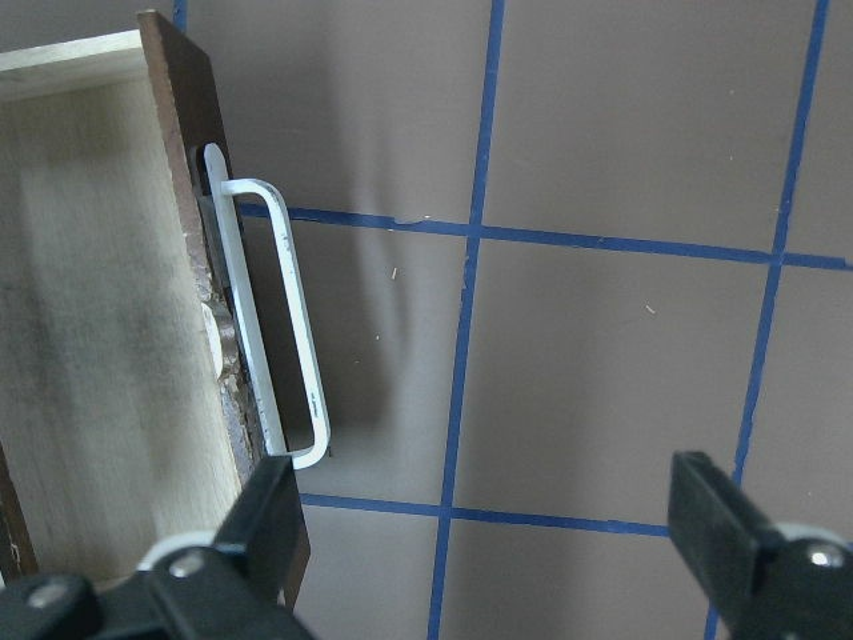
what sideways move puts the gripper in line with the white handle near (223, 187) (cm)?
13.0 centimeters to the left
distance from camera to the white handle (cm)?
33.3 centimeters
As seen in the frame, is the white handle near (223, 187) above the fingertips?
yes
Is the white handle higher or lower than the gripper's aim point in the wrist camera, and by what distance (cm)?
7.0 centimeters up
